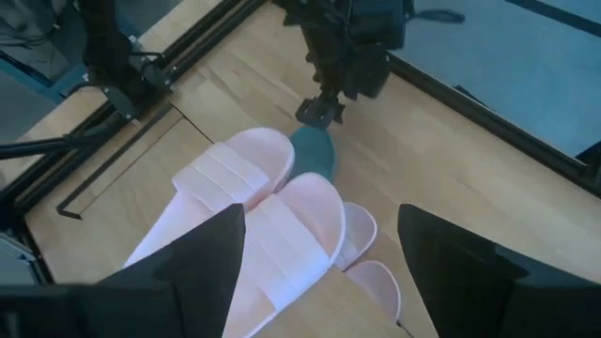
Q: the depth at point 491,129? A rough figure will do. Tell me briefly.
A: Roughly 0.50 metres from the viewpoint.
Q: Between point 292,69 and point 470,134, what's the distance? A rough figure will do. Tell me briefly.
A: About 0.36 metres apart.
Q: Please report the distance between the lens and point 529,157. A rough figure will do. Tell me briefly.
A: It's about 0.47 metres away.
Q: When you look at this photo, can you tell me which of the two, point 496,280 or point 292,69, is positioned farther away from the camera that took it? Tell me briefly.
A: I'd go with point 292,69.
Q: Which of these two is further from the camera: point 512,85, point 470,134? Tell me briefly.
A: It would be point 512,85.
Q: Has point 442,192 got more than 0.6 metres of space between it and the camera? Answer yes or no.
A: no
